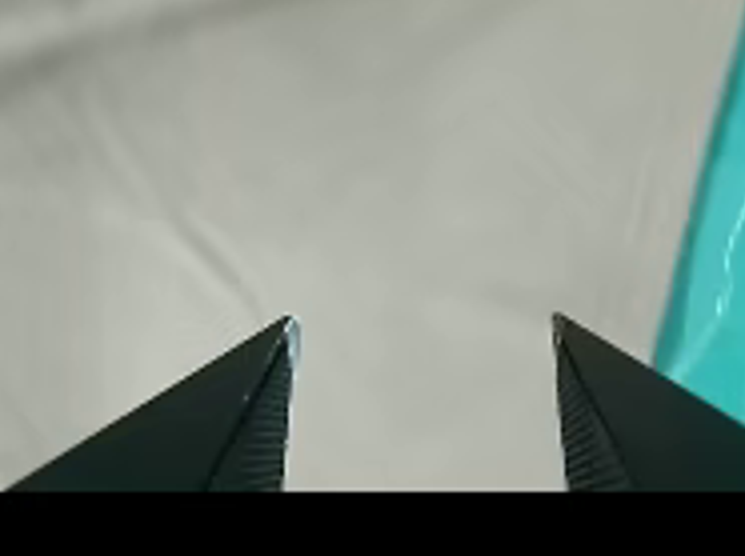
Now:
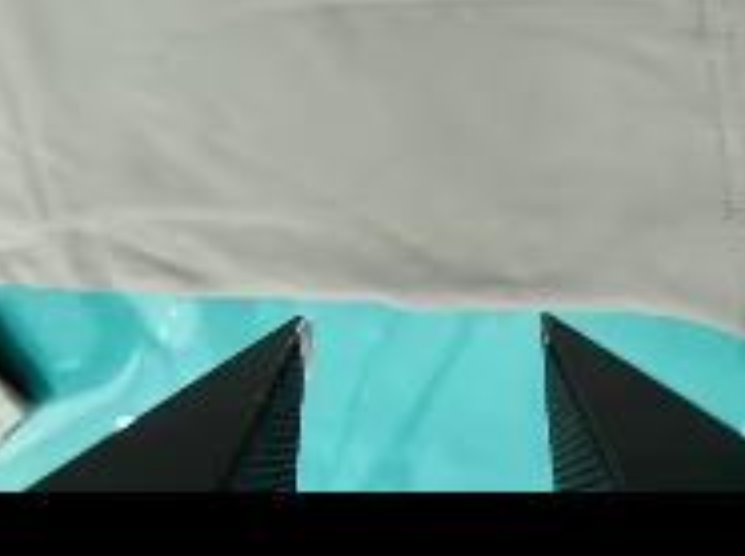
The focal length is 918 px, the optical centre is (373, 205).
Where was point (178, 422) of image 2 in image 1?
on the gripper
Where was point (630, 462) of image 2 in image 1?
on the gripper
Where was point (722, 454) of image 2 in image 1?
on the gripper
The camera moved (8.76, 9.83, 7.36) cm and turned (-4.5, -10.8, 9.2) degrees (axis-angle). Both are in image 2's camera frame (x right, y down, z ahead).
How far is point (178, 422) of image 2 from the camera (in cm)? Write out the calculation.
Match in image 1: it moves with the camera, so can't triangulate
Estimated depth ≈ 12.2 cm
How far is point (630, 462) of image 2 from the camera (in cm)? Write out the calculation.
Match in image 1: it moves with the camera, so can't triangulate
Estimated depth ≈ 11.4 cm
